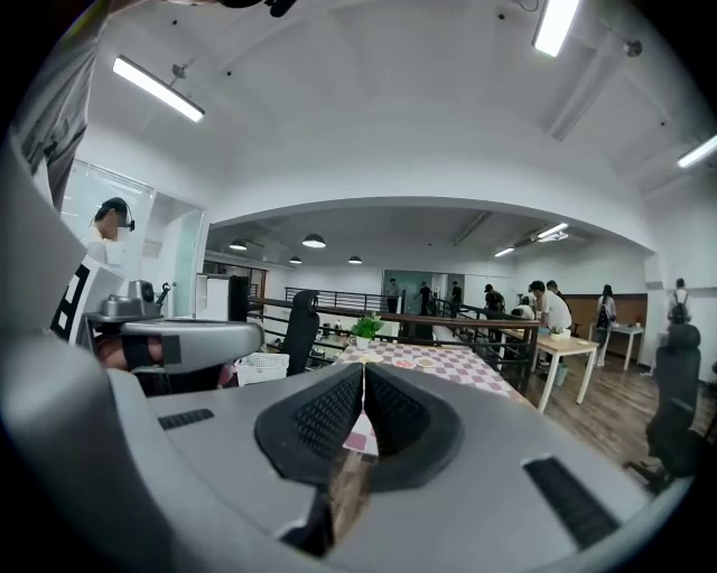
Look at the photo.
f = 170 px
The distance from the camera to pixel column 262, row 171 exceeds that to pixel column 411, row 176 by 0.58 metres.
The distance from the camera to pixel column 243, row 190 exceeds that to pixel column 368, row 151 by 0.54 metres.
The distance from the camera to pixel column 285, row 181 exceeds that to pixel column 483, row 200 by 0.60 metres.
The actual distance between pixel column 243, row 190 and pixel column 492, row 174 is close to 3.37 metres.
